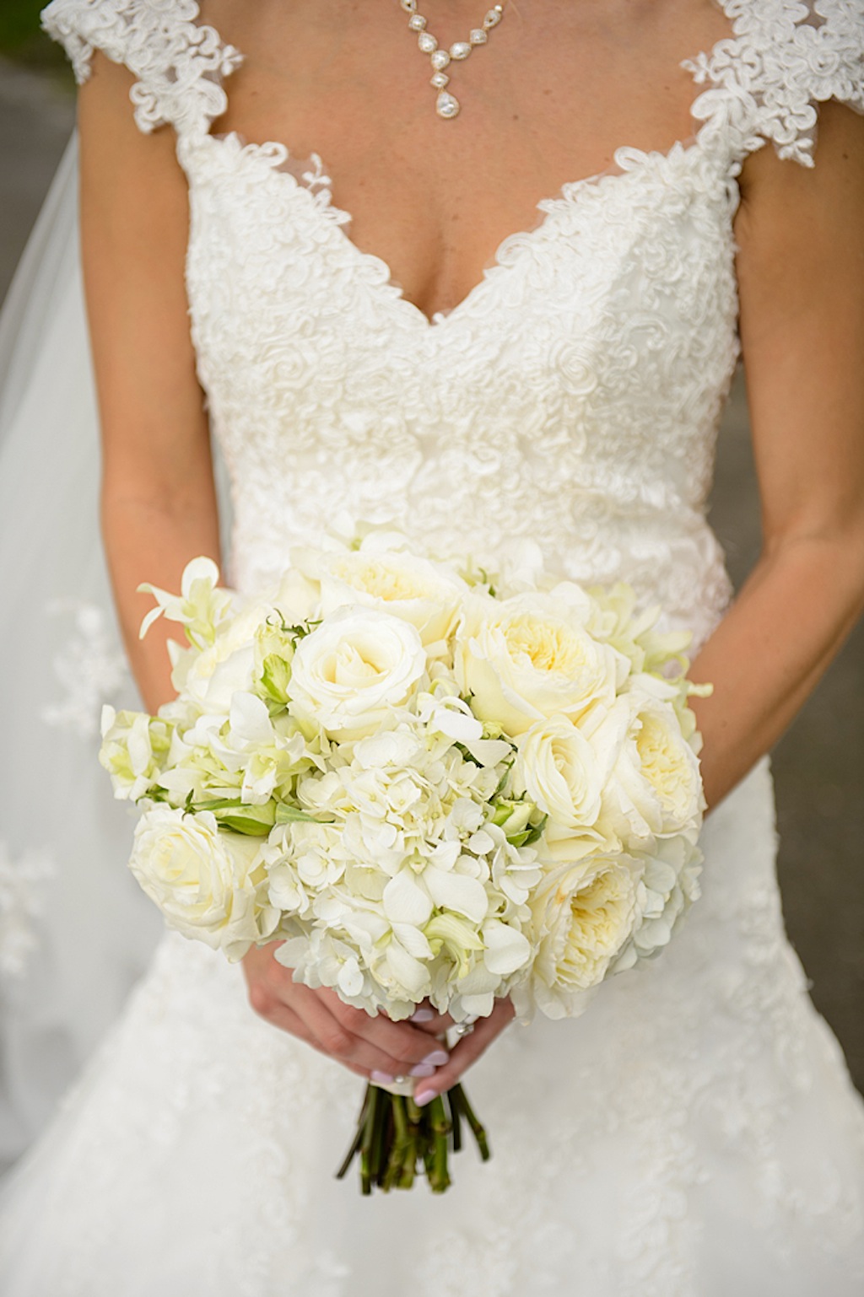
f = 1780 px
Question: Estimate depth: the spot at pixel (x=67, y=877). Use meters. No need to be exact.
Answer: 1.31 m

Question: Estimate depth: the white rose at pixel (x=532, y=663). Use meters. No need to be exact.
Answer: 0.83 m

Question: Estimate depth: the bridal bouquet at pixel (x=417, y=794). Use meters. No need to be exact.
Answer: 0.78 m

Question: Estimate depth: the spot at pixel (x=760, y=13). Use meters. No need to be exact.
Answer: 1.03 m

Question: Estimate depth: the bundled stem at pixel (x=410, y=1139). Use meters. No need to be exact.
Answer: 1.01 m

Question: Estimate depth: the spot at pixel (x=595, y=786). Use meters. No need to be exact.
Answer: 0.80 m

